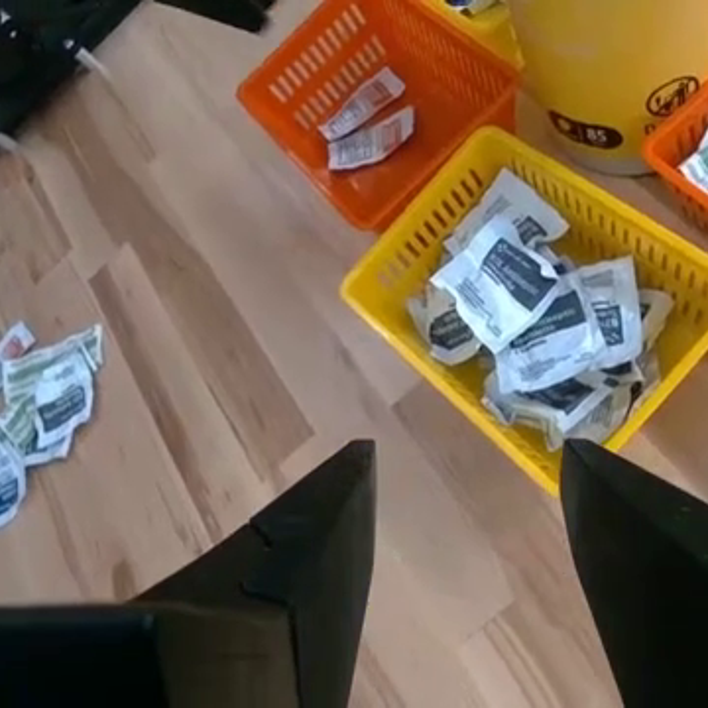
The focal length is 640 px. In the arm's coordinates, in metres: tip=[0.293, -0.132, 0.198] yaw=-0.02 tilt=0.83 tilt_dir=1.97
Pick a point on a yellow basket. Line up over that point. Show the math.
Yellow basket: pixel (701, 295)
Where the gripper would land: (630, 554)
Gap right in the image ≈ 0.047 m
Gap up in the image ≈ 0.103 m
Image right, in the arm's axes = (cos(yaw), sin(yaw)) = (cos(-0.02), sin(-0.02)) = (1.000, -0.020)
Image up, in the arm's axes = (-sin(yaw), cos(yaw)) = (0.020, 1.000)
Move = gap right × image right + gap up × image up = 0.047 × (1.000, -0.020) + 0.103 × (0.020, 1.000) = (0.049, 0.102) m
Target = tip + move = (0.293, -0.132) + (0.049, 0.102) = (0.342, -0.030) m
Length of the move = √(0.049² + 0.102²) = 0.113 m
Already lined up (within 0.02 m)? 0.113 ≥ 0.02, so no
